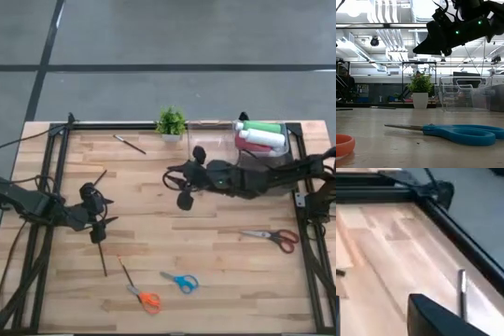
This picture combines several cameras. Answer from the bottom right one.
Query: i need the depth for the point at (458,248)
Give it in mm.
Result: 520 millimetres
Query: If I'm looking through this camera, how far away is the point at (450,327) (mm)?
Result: 85 millimetres
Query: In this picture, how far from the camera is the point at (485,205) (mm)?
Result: 2836 millimetres
